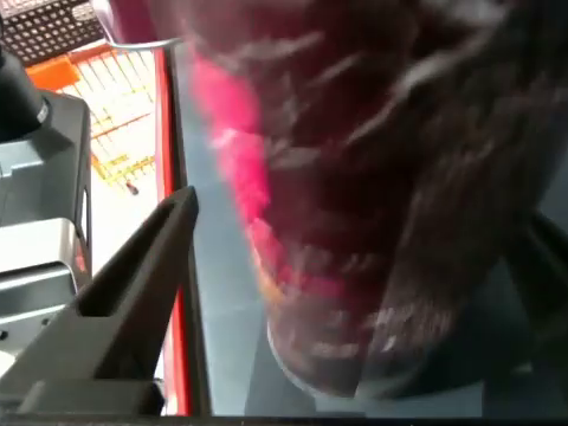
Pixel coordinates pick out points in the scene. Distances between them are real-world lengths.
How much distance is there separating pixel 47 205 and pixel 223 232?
274 millimetres

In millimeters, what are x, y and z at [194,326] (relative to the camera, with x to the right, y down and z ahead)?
(-39, 49, 173)

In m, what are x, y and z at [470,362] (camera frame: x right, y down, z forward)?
(0.075, 0.061, 0.150)

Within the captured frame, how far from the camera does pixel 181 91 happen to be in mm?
270

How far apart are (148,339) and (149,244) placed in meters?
0.023

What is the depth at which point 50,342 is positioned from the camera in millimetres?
73

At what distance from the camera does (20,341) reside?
33.3cm

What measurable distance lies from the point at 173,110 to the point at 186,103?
0.011 meters

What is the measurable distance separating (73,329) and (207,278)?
110 mm

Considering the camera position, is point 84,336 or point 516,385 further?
point 516,385

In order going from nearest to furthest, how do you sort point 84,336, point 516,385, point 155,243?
point 84,336 < point 155,243 < point 516,385

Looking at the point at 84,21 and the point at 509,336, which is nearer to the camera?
the point at 509,336

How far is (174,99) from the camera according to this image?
0.867ft

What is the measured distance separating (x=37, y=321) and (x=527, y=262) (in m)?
0.381

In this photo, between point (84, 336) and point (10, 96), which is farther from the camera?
point (10, 96)

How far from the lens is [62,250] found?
355mm

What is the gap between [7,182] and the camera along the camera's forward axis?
40.6cm

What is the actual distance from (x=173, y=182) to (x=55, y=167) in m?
0.268

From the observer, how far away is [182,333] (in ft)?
0.565

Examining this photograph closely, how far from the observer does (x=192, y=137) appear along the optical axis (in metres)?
0.240

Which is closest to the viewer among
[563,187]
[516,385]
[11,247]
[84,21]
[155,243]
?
[155,243]

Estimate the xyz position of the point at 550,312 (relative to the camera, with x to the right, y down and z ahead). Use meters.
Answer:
(0.063, 0.024, 0.087)

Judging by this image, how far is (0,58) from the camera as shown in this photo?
393mm
